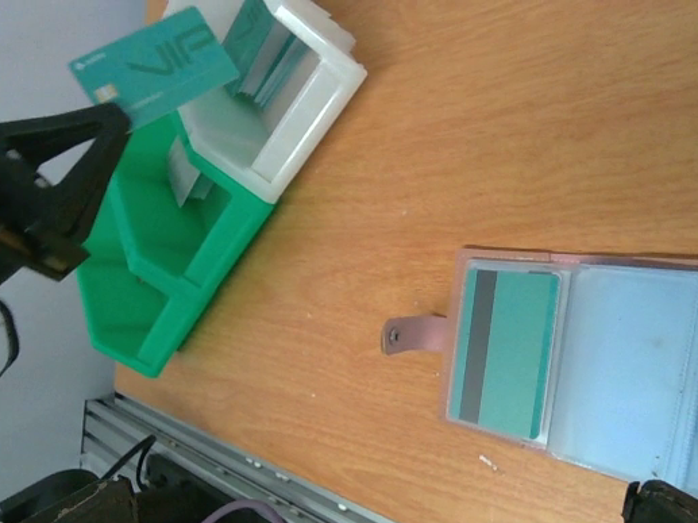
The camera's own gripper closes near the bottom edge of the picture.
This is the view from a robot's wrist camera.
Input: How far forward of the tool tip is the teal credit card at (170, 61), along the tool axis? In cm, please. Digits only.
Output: 28.4
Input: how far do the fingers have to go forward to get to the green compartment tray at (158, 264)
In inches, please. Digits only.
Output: 13.7
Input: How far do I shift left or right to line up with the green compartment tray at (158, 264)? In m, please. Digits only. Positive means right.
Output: -0.186
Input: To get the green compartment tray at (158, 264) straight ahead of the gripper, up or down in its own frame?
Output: down
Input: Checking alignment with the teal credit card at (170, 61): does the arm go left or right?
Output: left
